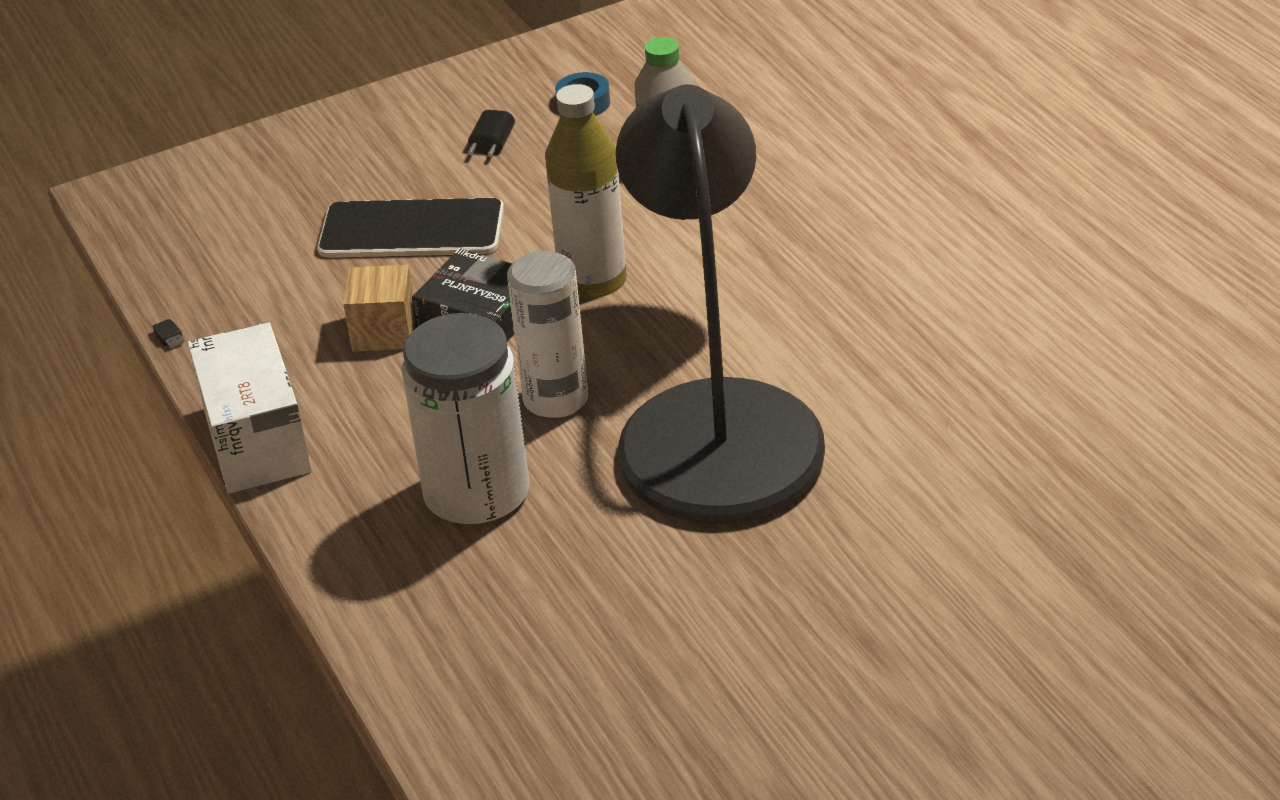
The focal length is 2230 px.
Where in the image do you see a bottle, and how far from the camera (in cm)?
(585, 195), 183.6 cm

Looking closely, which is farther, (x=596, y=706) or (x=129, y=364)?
(x=129, y=364)

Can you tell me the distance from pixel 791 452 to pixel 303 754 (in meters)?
1.175

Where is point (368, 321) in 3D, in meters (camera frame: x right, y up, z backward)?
(-0.225, 0.065, -1.850)

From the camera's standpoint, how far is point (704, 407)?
176.0cm

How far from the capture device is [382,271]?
186.9cm

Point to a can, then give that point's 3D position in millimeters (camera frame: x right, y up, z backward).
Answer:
[548, 334], at (-71, 51, -1727)

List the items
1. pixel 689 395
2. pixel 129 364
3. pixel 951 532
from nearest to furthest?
pixel 951 532 < pixel 689 395 < pixel 129 364

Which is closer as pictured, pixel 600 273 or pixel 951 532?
pixel 951 532

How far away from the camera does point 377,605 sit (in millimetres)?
1641

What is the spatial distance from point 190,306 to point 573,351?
15.19 inches

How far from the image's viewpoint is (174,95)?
12.636 feet

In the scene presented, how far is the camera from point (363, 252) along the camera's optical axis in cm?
196.6

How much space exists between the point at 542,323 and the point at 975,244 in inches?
16.82

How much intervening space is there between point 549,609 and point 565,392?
0.213 m

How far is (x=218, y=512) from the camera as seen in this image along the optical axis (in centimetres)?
303.2

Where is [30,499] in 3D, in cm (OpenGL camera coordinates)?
(-83.9, -13.7, -307.6)

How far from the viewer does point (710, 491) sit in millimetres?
1685

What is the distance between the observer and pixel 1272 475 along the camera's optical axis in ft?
5.530
